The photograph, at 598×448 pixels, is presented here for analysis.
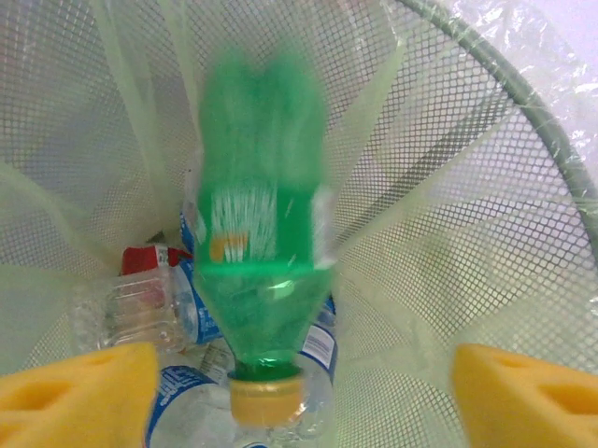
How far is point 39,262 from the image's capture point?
0.20 meters

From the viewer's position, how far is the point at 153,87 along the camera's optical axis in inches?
7.74

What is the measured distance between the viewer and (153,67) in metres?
0.19

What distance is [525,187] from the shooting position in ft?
0.51

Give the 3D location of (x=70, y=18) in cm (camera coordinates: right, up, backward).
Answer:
(-9.3, 8.3, -14.7)

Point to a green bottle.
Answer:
(263, 271)

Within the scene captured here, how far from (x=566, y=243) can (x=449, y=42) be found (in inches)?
3.77

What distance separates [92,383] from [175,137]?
0.627 ft

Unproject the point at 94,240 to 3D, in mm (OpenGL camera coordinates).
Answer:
(-142, -12, -253)

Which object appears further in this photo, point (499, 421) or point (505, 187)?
point (505, 187)

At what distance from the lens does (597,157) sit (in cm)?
13.7

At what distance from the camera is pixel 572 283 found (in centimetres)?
14.1

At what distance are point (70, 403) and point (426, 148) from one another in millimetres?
183

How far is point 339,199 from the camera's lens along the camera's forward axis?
0.894 feet

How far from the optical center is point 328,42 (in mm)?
183

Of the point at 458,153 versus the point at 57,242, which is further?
the point at 57,242

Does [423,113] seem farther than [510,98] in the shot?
Yes

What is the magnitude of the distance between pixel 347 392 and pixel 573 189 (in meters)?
0.20
